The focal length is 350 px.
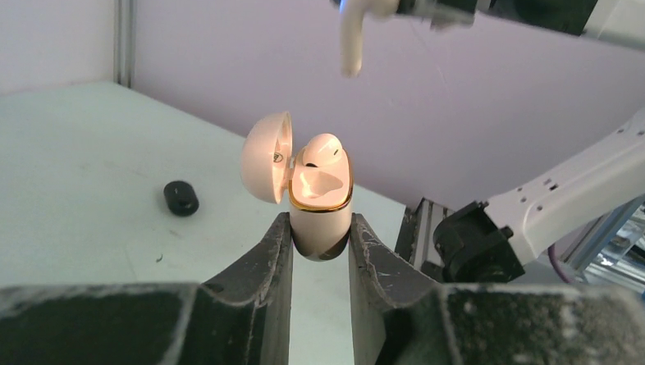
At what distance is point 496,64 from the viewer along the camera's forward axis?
0.579 m

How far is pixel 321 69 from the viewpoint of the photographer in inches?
26.60

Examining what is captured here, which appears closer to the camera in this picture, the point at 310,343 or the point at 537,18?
the point at 537,18

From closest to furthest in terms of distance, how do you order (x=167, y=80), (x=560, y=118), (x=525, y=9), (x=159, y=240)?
1. (x=525, y=9)
2. (x=159, y=240)
3. (x=560, y=118)
4. (x=167, y=80)

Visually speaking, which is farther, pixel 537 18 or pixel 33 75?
pixel 33 75

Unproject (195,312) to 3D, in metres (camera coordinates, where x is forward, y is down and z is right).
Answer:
(0.042, 0.016, -0.015)

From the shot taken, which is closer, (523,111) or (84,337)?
(84,337)

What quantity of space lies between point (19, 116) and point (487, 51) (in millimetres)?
767

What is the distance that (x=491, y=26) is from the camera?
55.9 centimetres

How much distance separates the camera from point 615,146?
1.080ft

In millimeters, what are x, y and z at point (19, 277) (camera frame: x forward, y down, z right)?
(336, 89, -285)

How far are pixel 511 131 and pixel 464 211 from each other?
0.313 metres

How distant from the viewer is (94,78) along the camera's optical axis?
76.3 centimetres

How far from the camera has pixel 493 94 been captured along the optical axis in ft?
1.964

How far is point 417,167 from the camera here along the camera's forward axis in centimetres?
69.4

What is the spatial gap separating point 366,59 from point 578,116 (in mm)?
371

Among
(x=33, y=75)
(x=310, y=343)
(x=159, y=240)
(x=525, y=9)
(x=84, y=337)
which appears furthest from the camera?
(x=33, y=75)

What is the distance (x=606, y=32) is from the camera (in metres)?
0.240

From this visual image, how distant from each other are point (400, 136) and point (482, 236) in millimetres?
358

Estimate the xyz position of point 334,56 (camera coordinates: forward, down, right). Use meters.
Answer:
(0.658, -0.237, 0.023)

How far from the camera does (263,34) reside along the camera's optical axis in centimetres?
68.4

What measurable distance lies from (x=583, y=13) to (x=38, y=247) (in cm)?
52.3

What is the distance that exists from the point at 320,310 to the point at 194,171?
0.311 metres
